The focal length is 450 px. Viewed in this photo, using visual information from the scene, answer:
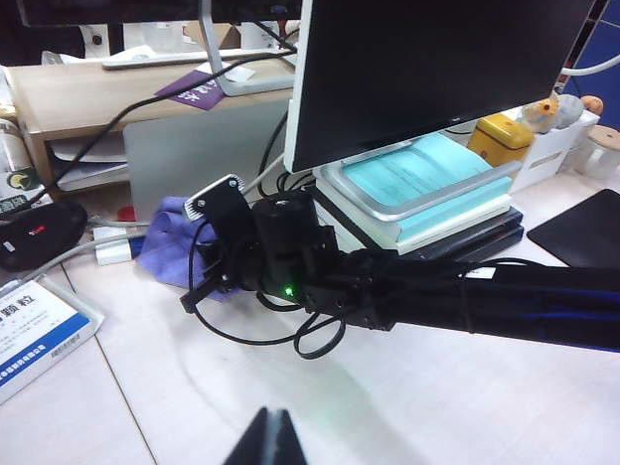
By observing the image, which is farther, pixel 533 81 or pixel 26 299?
pixel 533 81

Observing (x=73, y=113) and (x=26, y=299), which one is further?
(x=73, y=113)

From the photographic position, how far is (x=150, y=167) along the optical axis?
1.864 feet

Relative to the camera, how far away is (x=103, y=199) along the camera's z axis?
640 millimetres

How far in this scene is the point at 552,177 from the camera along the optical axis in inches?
36.30

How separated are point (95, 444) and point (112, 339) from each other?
0.115 meters

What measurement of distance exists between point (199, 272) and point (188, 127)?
0.184 m

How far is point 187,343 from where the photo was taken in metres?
0.497

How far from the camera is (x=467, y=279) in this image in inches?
14.10

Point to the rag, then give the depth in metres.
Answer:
(169, 245), 0.557 metres

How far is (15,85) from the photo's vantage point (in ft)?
2.039

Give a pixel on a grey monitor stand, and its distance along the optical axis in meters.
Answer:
(212,46), 0.680 meters

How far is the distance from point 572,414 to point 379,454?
233 millimetres

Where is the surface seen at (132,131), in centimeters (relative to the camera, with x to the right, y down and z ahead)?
(-20.4, -11.6, 52.6)

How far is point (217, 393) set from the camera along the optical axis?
1.495ft

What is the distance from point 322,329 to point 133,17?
493mm

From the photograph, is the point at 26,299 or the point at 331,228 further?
the point at 26,299

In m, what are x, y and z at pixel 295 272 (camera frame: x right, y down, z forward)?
(-0.014, 0.038, 0.429)

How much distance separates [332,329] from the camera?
54.0 centimetres
